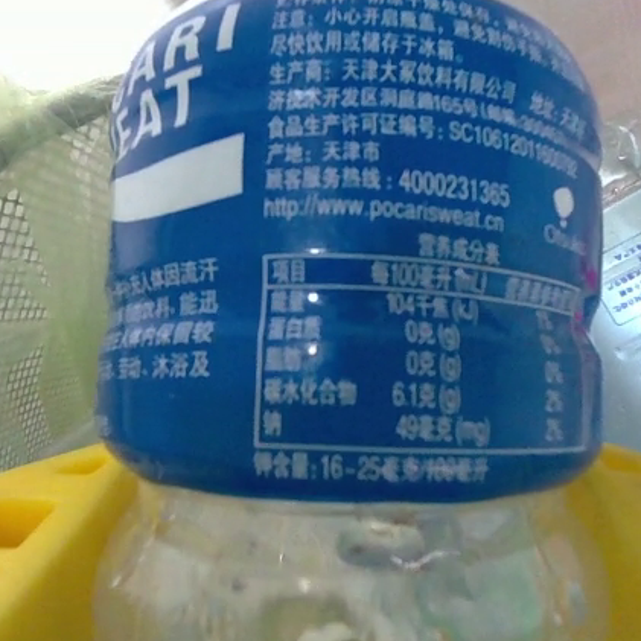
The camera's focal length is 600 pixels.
For pointing straight at the bottle @ (349, 402), is the needed shift up or down in the camera frame? Answer in a sentence.
That's a move up.
